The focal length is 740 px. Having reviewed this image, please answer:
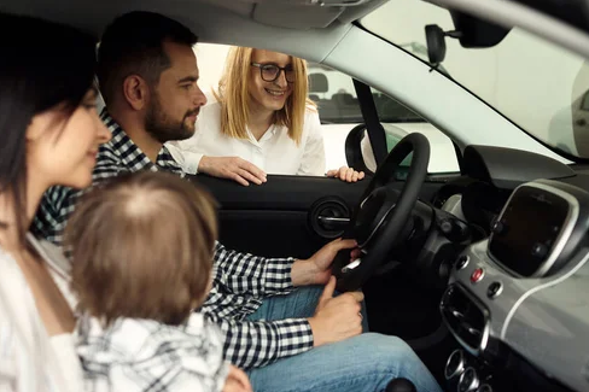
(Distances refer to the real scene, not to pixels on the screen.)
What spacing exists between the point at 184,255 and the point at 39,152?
0.89 feet

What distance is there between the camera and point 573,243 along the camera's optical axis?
149 centimetres

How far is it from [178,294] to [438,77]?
126 cm

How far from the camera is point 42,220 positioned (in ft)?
4.67

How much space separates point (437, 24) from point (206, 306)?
2.77 ft

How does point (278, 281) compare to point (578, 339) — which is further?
point (278, 281)

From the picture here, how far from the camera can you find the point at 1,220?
112 centimetres

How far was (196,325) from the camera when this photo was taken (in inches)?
48.3

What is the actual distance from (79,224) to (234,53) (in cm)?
159

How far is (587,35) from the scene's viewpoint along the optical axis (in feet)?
2.71

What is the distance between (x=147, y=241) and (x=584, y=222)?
0.89m

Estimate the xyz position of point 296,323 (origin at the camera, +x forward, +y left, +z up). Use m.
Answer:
(1.68, 0.00, -0.29)

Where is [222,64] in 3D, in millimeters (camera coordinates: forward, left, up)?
(2733, 267, 489)

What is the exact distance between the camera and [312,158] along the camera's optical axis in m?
2.91

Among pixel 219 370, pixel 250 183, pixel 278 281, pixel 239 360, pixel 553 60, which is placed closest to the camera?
pixel 219 370

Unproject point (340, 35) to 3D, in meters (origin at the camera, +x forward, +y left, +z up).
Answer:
(2.07, -0.13, 0.45)

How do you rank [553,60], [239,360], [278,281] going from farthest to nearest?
[553,60]
[278,281]
[239,360]

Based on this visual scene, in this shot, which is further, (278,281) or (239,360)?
(278,281)

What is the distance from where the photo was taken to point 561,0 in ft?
2.65

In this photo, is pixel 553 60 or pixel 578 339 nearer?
pixel 578 339

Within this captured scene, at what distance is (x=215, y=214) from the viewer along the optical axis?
127 cm

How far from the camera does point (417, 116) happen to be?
2.30 meters

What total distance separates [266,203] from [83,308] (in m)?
1.27
